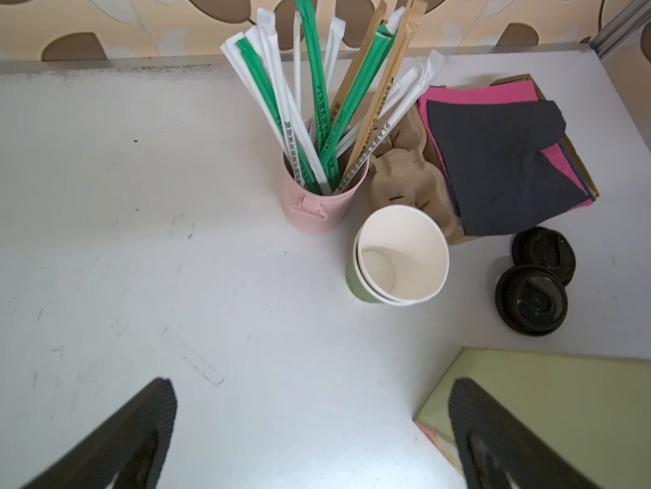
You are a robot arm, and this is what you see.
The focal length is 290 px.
| the pink bucket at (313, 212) sideways correction | 0.003 meters right |
| tool tip to the pink bucket along axis | 0.239 meters |
